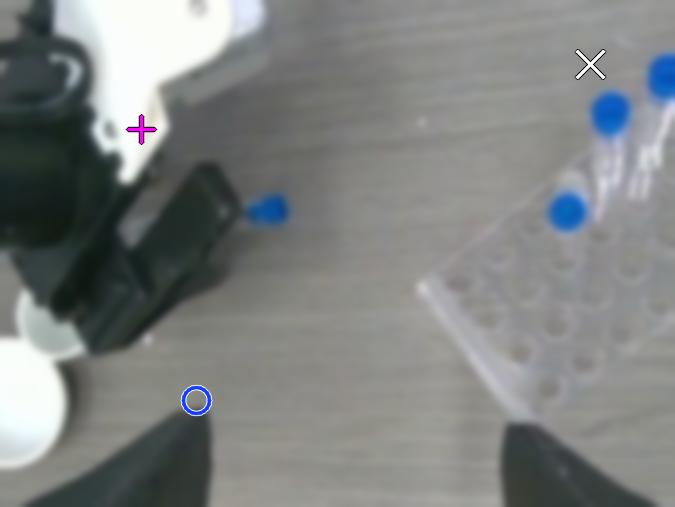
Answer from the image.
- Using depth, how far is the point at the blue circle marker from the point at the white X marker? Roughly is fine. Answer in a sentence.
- A string stretched from the point at the blue circle marker to the point at the white X marker would measure 24cm.
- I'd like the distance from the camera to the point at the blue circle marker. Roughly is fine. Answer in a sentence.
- The point at the blue circle marker lies at roughly 39cm from the camera.
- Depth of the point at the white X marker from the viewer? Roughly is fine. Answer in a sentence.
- The range from the camera to the point at the white X marker is 36cm.
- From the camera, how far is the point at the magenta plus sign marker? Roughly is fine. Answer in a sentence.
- From where the picture was taken, the point at the magenta plus sign marker is about 26cm away.
